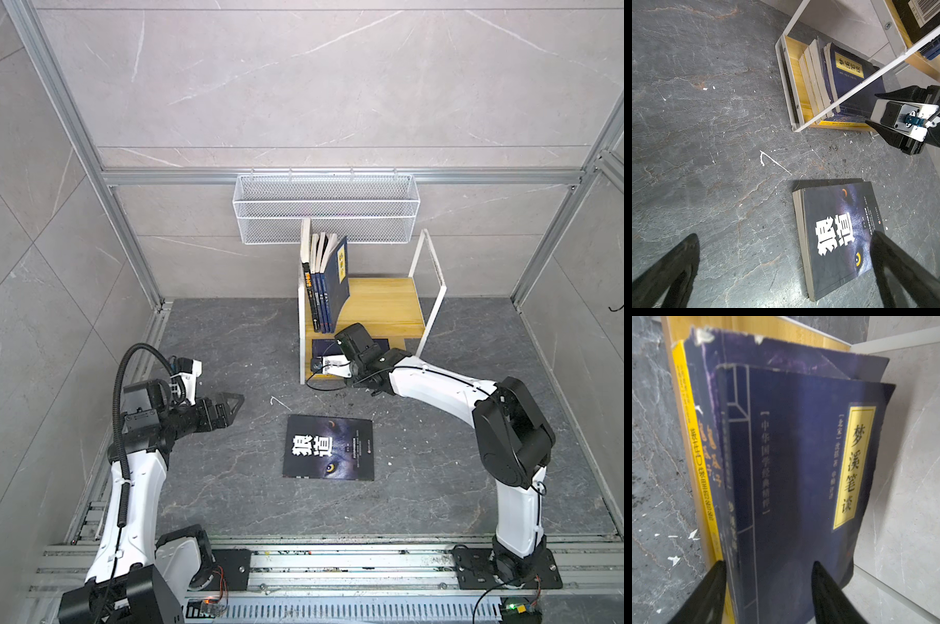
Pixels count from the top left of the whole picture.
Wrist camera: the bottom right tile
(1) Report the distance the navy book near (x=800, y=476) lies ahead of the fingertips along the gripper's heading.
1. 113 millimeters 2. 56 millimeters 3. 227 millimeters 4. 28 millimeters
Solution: 4. 28 millimeters
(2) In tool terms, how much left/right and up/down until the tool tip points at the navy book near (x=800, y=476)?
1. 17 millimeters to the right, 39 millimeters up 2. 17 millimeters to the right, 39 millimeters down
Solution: 1. 17 millimeters to the right, 39 millimeters up
